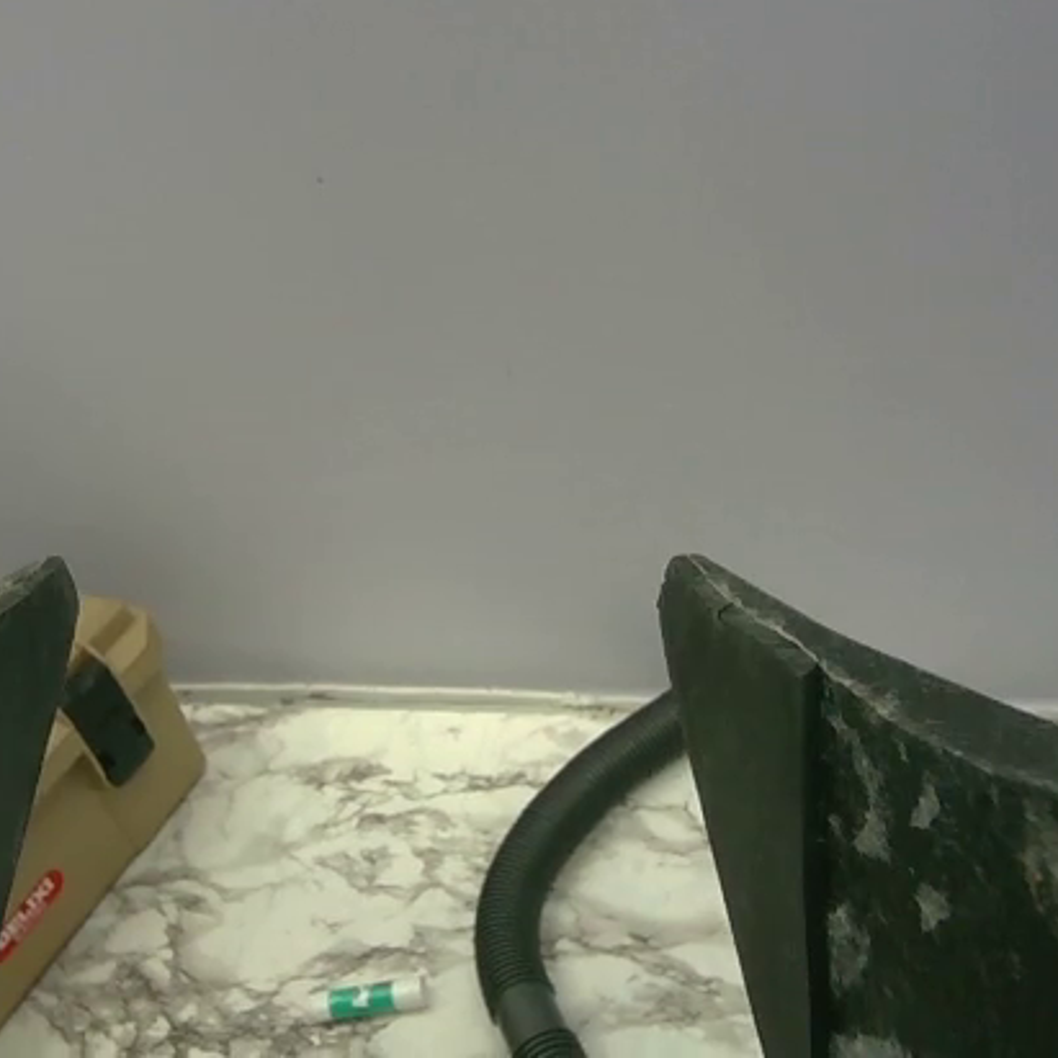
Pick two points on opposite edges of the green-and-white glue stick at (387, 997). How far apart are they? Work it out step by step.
Physical size ≈ 7.5 cm
Endpoints: (321, 1006), (425, 992)
Apparent size = √((425 - 321)² + (1006 - 992)²) = 105 px
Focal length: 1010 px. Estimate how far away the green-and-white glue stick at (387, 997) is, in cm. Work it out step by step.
Distance from the camera = focal length · physical size / apparent size = 1010 · 7.5 / 105 = 72.1 cm
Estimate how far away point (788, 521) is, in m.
0.741
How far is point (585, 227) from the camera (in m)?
0.662
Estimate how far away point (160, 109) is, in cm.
71.4
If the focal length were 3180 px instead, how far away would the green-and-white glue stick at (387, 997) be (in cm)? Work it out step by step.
Distance from the camera = focal length · physical size / apparent size = 3180 · 7.5 / 105 = 227.1 cm
